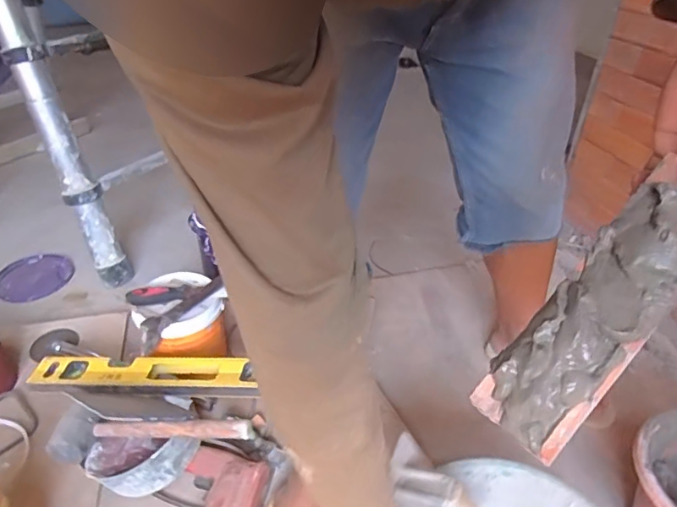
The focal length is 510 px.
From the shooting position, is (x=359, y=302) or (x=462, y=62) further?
(x=462, y=62)

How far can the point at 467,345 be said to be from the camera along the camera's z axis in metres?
1.132

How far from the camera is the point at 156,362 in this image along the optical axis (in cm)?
84.9

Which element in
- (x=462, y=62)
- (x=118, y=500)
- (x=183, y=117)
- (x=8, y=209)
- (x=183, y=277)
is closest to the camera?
(x=183, y=117)

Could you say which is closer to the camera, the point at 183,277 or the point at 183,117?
the point at 183,117

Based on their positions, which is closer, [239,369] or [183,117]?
[183,117]

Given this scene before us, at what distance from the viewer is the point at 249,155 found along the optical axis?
0.797ft

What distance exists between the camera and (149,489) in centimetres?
74.8

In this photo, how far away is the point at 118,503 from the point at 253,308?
0.643m

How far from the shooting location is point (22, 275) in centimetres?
123.3

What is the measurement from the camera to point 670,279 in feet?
1.025

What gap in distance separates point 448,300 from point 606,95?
564 mm

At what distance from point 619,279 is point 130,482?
2.280 ft

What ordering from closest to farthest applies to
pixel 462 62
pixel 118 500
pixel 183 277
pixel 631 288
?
pixel 631 288 → pixel 462 62 → pixel 118 500 → pixel 183 277

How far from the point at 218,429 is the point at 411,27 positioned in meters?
0.571

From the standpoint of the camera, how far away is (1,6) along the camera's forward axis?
95.4cm

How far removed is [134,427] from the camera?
0.743 metres

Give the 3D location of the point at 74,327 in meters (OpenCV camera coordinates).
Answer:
(-0.563, 0.158, 1.067)

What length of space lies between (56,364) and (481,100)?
2.622 feet

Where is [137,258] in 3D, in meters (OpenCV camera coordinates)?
(-0.510, 0.012, 1.277)

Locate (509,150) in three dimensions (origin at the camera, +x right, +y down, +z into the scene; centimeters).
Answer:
(21.2, -12.7, 63.7)

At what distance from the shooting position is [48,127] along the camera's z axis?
3.366ft

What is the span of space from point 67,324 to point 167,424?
1.672ft
